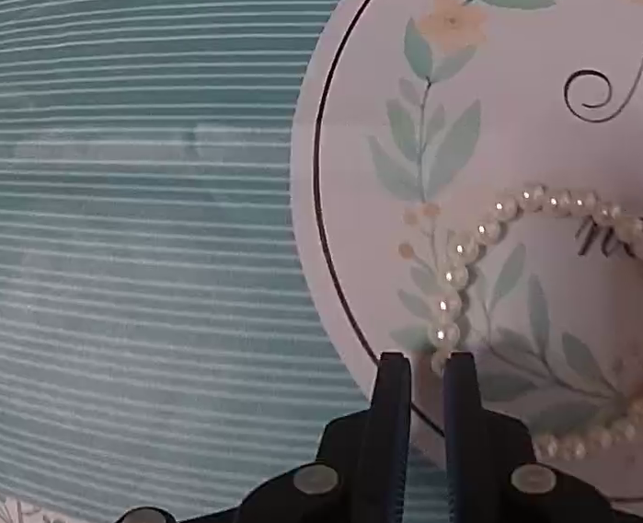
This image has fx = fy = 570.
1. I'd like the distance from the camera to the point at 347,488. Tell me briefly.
The point at 347,488 has a depth from the camera of 8.3 cm.
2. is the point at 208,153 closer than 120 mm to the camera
No
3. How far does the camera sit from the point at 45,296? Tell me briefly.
In this image, the depth of the point at 45,296 is roughly 15.8 cm.
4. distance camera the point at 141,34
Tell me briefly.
The z-distance from the camera to the point at 141,34 is 16.2 cm.
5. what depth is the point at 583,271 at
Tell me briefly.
The z-distance from the camera to the point at 583,271 is 13.6 cm.
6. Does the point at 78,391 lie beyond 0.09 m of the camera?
Yes
